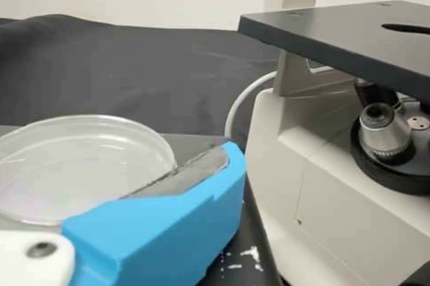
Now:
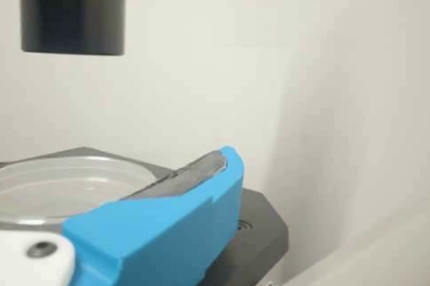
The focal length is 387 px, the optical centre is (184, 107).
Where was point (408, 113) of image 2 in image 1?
out of view
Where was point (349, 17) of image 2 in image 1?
out of view
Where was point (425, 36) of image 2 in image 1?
out of view
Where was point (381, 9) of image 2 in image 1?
out of view
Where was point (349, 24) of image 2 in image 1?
out of view
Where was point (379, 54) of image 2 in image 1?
out of view
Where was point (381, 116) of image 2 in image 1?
out of view
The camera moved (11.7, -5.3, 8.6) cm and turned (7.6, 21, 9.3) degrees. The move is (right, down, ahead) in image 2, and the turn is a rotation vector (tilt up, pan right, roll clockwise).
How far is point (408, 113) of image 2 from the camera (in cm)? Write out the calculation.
Match in image 1: out of view, so can't triangulate
Estimated depth ≈ 41.8 cm
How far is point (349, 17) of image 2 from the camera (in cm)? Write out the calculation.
Match in image 1: out of view, so can't triangulate
Estimated depth ≈ 43.8 cm
